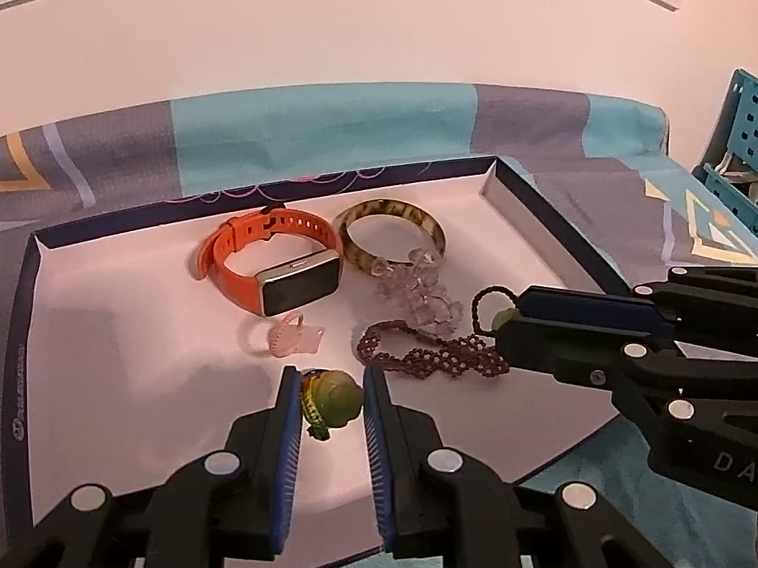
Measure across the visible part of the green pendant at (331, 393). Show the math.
Real size ~ 1.7 cm
Opposite edges: (331, 370), (331, 429)
Size in the image = 429 - 370 = 59 px
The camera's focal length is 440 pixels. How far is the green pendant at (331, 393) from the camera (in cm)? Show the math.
Distance = focal length * real size / size in the image = 440 * 1.7 / 59 = 12.7 cm
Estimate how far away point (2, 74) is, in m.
0.22
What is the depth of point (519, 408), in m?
0.18
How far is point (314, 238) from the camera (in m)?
0.25
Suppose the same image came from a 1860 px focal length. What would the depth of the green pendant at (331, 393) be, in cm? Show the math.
Distance = focal length * real size / size in the image = 1860 * 1.7 / 59 = 53.6 cm
